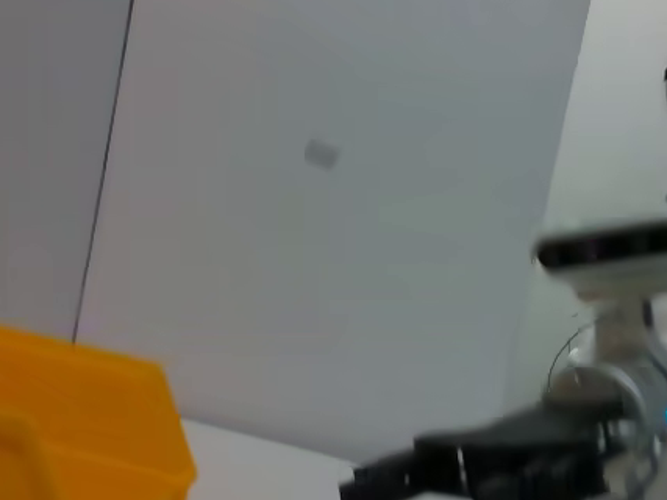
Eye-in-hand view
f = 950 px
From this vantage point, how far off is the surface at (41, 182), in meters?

The surface at (41, 182) sits about 0.791 meters away.

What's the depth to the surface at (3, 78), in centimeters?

71.3 centimeters.

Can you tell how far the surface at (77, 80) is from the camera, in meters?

I'd estimate 0.811 meters.

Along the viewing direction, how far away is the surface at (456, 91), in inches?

Somewhere near 32.6 inches.

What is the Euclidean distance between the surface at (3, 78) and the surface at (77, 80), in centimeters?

Somewhere around 10.4 centimeters.

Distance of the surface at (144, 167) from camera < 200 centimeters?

Yes.

